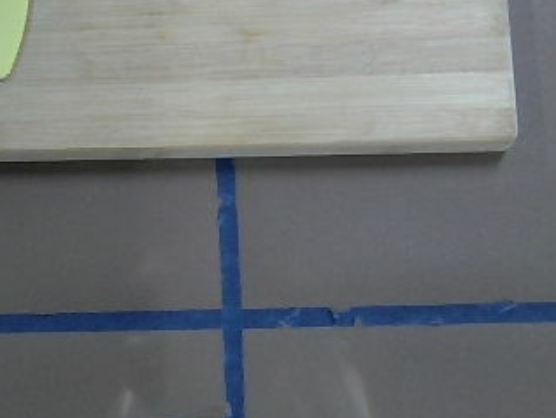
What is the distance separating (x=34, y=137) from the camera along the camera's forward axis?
1.329 ft

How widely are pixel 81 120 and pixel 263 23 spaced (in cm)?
10.6

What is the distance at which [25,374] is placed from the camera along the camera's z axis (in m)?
0.39

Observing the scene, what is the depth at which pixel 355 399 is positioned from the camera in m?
0.40

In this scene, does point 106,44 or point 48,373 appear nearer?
point 48,373

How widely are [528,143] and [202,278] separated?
179 mm

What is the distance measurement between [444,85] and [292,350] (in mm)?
153

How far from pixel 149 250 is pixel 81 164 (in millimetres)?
59

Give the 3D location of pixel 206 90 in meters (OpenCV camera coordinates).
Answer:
(-0.037, -0.060, 0.415)

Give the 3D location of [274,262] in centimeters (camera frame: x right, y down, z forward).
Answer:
(-0.2, 2.7, 41.1)

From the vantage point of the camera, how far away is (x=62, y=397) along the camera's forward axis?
1.280 ft

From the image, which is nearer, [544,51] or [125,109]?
[125,109]

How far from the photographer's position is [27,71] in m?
0.41

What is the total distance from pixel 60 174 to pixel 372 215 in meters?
0.16

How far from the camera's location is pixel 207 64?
41.9cm

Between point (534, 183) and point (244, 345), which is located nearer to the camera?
point (244, 345)

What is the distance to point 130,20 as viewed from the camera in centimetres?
42.2

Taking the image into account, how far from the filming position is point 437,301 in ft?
1.35

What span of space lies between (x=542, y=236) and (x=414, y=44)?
0.12 m

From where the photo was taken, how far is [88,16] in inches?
16.60

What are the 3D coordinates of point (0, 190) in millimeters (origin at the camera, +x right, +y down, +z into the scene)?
(-145, -10, 414)
